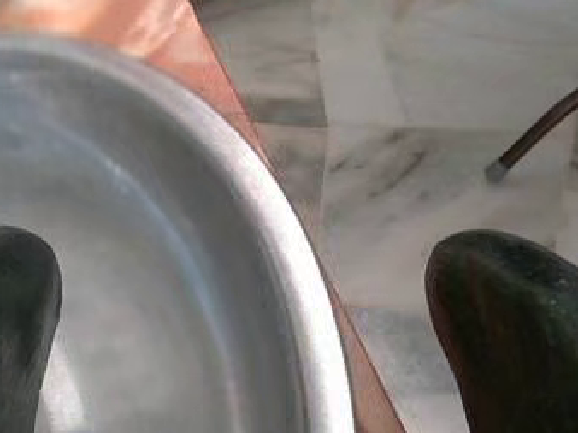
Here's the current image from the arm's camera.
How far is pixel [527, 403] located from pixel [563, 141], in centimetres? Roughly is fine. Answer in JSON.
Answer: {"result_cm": 97}
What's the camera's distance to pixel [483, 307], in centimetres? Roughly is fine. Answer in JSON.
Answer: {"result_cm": 9}
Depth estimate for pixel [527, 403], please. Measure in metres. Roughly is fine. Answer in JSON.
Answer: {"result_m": 0.08}
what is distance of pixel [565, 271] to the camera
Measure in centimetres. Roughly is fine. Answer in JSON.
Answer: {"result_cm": 8}
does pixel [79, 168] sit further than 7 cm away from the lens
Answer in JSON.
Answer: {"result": true}
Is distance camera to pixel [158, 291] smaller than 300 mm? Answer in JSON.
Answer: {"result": true}
